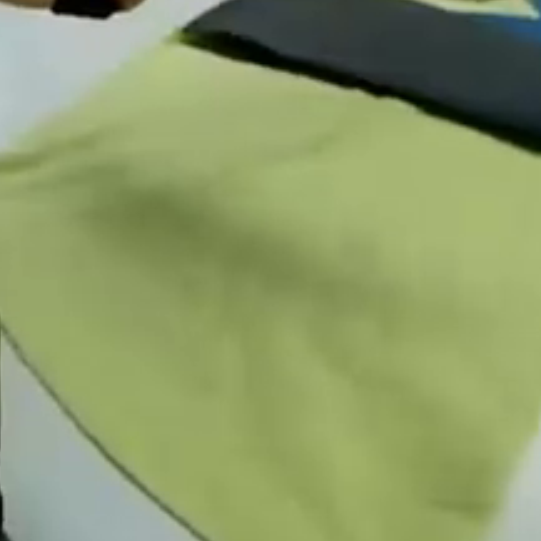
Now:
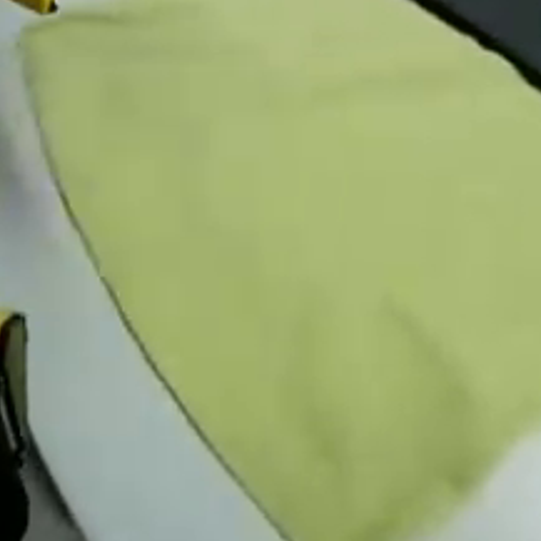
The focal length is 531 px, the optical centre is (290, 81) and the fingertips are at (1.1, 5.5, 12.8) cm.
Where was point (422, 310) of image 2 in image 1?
[381, 353]
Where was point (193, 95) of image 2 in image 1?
[111, 213]
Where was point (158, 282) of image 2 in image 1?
[116, 398]
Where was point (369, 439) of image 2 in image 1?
[365, 491]
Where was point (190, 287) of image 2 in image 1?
[147, 394]
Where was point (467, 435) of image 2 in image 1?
[463, 457]
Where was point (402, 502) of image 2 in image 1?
out of view
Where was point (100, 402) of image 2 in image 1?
[84, 518]
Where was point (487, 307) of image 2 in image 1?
[446, 331]
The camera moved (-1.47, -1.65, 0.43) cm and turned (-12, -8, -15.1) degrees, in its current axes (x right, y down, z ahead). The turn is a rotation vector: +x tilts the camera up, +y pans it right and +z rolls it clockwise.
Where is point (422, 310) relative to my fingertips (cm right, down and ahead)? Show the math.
Same point in image 1: (381, 353)
Lens distortion: too large to triangulate
Estimated depth: about 18.9 cm
Right of the camera: about 5.2 cm
Down from the camera: about 9.0 cm
Offset = (right, down, depth) - fingertips = (5.2, 9.0, 18.9) - (1.1, 5.5, 12.8) = (4.1, 3.5, 6.1) cm
Between the fingers? no
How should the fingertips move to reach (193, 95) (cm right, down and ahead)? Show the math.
Same point in image 1: (111, 213)
Lens distortion: too large to triangulate
Estimated depth: about 28.8 cm
Right of the camera = (x - centre x) * depth / focal length = (193 - 290) * 28.8 / 531 = -5.3 cm
Down from the camera = (y - centre y) * depth / focal length = (95 - 81) * 28.8 / 531 = 0.8 cm
Offset = (right, down, depth) - fingertips = (-5.3, 0.8, 28.8) - (1.1, 5.5, 12.8) = (-6.4, -4.7, 16.0) cm
Between the fingers? no
